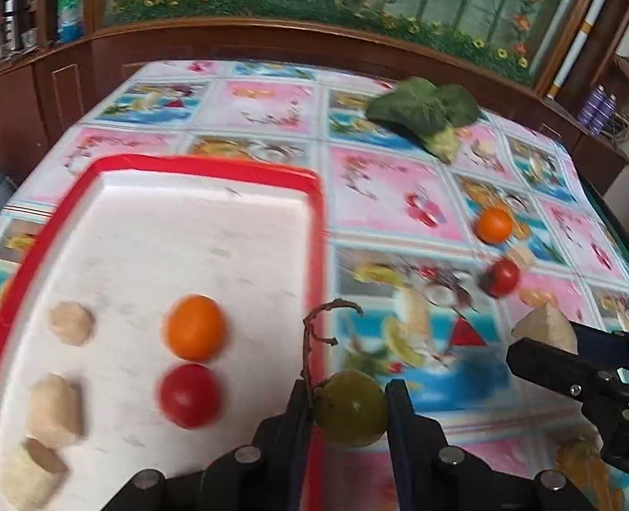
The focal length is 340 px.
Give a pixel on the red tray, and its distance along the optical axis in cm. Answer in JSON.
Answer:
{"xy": [317, 253], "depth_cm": 20.9}

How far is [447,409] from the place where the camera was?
177mm

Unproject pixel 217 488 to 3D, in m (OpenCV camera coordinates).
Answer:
(-0.023, 0.050, 0.060)

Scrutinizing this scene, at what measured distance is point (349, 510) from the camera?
0.133 metres

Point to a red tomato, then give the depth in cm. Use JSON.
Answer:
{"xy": [188, 397], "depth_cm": 13.6}

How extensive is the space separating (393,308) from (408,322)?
0.014 m

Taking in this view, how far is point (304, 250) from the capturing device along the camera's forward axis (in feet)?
0.789

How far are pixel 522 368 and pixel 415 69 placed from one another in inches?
48.16

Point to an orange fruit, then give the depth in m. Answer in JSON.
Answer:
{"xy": [196, 328], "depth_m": 0.158}

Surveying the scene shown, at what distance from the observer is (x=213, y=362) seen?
174 millimetres

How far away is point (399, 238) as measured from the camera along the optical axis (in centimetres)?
27.0

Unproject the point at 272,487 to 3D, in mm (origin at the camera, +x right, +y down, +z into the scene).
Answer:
(-11, 53, 65)

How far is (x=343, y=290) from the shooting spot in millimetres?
225

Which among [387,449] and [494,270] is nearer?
[387,449]

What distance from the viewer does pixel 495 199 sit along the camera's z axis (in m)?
0.350

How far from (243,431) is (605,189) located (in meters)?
1.860

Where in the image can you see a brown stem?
(307, 351)

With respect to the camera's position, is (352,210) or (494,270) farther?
(352,210)

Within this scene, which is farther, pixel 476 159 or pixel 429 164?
pixel 476 159

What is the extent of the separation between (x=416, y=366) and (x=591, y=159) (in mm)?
1549

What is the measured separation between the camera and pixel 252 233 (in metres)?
0.244
